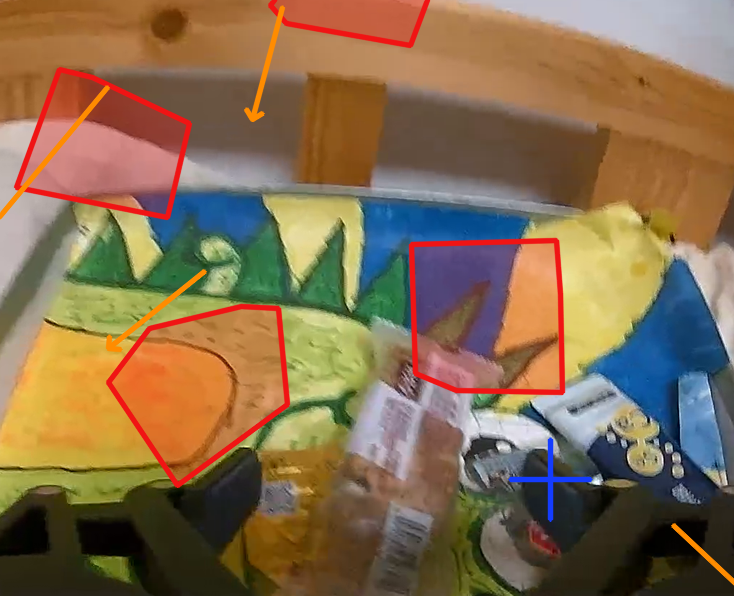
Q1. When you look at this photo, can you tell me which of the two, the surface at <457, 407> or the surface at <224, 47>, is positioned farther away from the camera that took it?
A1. the surface at <224, 47>

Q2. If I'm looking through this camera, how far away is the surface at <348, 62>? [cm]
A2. 27.6 cm

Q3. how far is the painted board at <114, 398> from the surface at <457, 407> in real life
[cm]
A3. 15.1 cm

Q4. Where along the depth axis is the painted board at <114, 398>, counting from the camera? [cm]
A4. 22.1 cm

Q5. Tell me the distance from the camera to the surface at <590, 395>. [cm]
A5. 23.1 cm

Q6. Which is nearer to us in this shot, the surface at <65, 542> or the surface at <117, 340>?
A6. the surface at <65, 542>

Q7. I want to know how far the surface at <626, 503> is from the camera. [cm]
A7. 8.5 cm

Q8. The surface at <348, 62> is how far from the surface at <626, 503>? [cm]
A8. 26.1 cm

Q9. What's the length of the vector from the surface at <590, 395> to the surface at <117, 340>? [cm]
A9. 22.9 cm

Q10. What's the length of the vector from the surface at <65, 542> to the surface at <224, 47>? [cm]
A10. 26.8 cm

